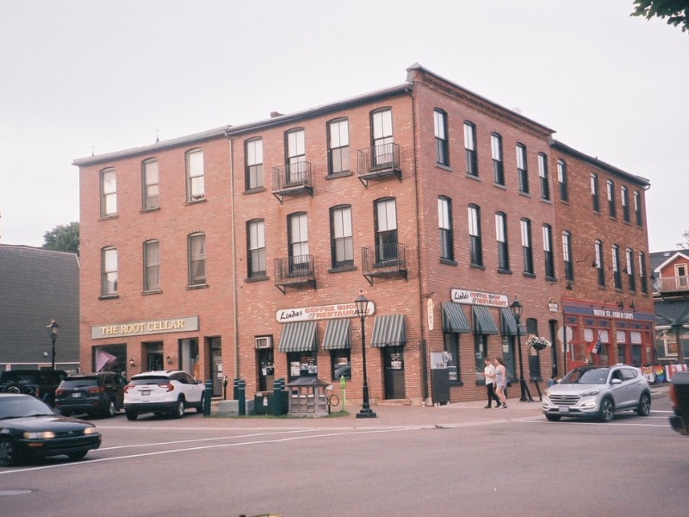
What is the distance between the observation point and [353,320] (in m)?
31.7

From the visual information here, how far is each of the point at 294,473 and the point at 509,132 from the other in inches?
1048

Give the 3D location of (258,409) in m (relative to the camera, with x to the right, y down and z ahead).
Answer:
(-2.78, 4.91, 27.65)

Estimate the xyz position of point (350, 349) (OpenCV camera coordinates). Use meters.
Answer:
(0.24, 3.39, 31.67)

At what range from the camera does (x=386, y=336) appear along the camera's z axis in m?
30.2

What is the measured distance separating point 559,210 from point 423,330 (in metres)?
13.7

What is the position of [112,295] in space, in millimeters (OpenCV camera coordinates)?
(-10713, 1690, 39433)

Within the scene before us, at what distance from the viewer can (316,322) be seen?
32.9 m

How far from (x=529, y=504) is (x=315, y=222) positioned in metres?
24.1

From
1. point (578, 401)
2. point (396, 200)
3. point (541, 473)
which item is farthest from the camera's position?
point (396, 200)

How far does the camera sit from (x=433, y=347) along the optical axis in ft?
98.3

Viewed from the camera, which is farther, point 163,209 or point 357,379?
point 163,209

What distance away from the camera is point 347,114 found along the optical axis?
3266cm

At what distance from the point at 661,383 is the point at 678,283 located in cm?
2674

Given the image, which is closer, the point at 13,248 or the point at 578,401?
the point at 578,401

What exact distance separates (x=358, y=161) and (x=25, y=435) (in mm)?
18759

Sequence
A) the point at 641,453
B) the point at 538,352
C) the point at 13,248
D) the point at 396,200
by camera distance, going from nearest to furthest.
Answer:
the point at 641,453
the point at 396,200
the point at 538,352
the point at 13,248

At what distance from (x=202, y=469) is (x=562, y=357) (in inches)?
1103

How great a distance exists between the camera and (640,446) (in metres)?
15.7

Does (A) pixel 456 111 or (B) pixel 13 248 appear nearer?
(A) pixel 456 111

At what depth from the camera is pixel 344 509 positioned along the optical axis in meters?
9.99

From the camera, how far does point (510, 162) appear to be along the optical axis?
36899 millimetres

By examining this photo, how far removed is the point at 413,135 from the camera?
3093cm
